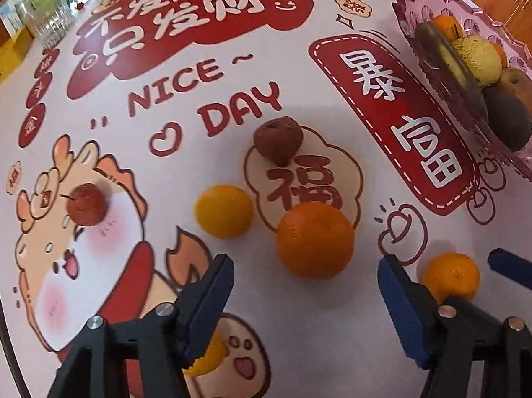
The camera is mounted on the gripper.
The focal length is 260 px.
- Grasp planning: width of the brown fruit seen at [278, 140]? Use cm. A rough figure will do. Say it as you would aloud.
- Three centimetres.
- What is the distance between the brown fruit seen at [278, 140] and the large orange seen at [315, 240], measured point to point? Use cm. A rough figure will do. Say it as you would aloud.
- Seven centimetres.
- What depth does the camera see the small red fruit seen at [87, 204] at? Use cm. A rough figure will do. Say it as you would aloud.
- Thirteen centimetres.
- how far away is the large orange from the camera in this shot
Use cm. A rough figure will do. Say it as you would aloud.
- Thirteen centimetres.
